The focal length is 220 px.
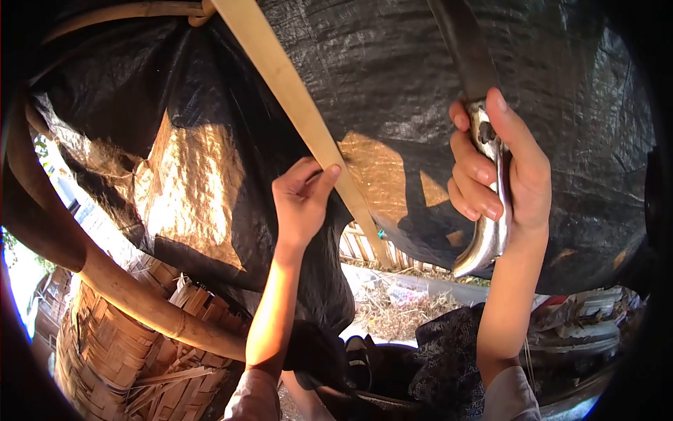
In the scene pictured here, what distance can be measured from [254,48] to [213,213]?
0.437 meters

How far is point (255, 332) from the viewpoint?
0.876 feet

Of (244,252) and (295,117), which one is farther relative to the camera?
(244,252)

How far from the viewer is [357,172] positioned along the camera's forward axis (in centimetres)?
61.3

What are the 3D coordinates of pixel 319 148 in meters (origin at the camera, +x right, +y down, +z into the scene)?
(-0.014, -0.059, 0.231)

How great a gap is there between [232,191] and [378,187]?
15.96 inches

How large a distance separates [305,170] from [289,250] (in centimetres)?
9.9

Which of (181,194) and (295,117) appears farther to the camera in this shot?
(181,194)

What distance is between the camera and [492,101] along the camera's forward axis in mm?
75

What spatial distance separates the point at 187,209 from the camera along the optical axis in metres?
0.457

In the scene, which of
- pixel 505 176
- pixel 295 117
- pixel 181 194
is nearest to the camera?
pixel 505 176

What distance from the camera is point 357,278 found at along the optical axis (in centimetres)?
138.4

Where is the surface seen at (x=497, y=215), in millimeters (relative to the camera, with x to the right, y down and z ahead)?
(98, 8, 99)

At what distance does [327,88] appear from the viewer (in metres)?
0.451

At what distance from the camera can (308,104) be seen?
0.610 ft

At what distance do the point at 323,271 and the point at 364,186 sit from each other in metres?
0.310

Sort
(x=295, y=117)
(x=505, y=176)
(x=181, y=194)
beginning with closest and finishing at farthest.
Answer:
1. (x=505, y=176)
2. (x=295, y=117)
3. (x=181, y=194)

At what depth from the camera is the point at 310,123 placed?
0.668ft

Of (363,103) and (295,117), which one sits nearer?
(295,117)

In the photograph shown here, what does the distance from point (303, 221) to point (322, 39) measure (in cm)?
38.1

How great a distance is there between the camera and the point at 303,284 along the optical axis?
0.605 metres

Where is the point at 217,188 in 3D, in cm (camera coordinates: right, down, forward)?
(-27.3, -3.1, 46.0)

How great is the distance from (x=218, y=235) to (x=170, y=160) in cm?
23.1
